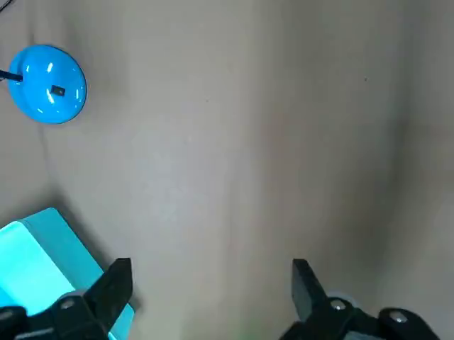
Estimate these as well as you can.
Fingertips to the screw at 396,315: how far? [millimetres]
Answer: ~92 mm.
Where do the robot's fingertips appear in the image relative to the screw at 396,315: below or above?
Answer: Above.
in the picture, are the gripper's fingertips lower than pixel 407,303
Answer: No.
